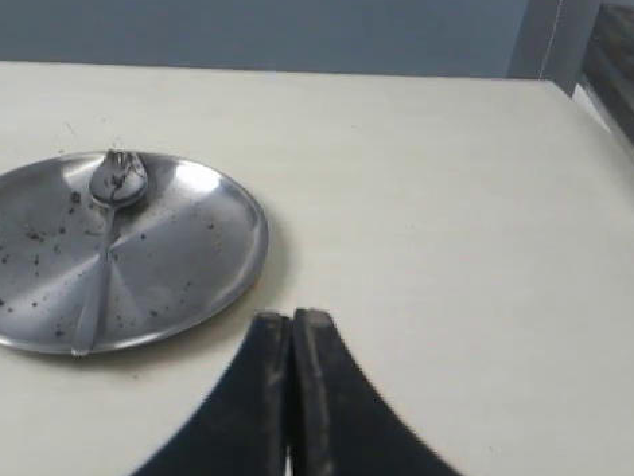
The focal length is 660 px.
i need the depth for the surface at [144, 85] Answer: Around 61.5 cm
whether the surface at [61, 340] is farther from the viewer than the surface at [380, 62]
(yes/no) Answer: No
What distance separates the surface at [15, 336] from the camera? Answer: Around 34.6 cm
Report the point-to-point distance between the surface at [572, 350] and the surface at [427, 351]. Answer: Around 8.5 cm
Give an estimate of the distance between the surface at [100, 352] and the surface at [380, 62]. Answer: Around 75.8 cm
